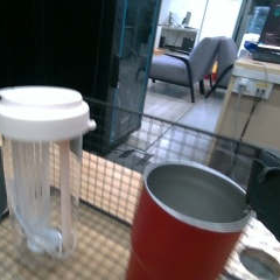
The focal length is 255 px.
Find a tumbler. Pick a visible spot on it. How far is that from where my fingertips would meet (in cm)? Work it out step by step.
Where the fingertips would meet: pixel (124, 154), depth ≈ 11.2 cm
Tumbler: pixel (183, 232), depth ≈ 16.7 cm
Ahead = object depth - fingertip depth = 16.7 - 11.2 = 5.5 cm
Right of the fingertips ≈ 4.4 cm
Down from the fingertips ≈ 5.5 cm
Straight-line distance = sqrt(ahead^2 + right^2 + down^2) = sqrt(5.5^2 + 4.4^2 + 5.5^2) = 8.9 cm
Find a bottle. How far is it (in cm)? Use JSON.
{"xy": [39, 169], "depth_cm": 21.8}
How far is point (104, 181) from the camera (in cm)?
41.0
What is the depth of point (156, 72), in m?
3.182
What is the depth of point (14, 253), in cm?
28.6
